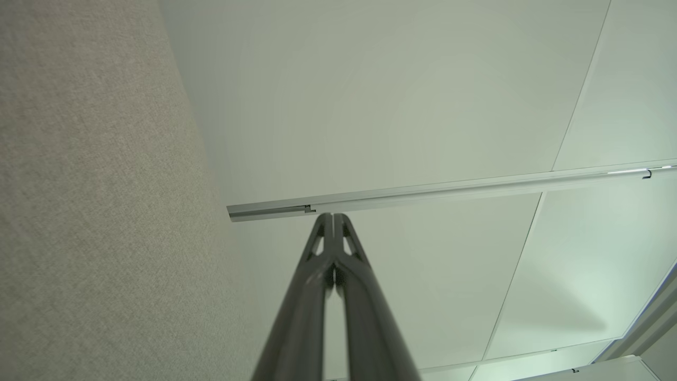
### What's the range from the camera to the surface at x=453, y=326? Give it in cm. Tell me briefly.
Estimated at 117.0 cm.

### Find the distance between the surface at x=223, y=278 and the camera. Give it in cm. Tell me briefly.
Approximately 37.8 cm.

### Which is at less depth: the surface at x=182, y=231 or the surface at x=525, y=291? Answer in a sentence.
I'd say the surface at x=182, y=231.

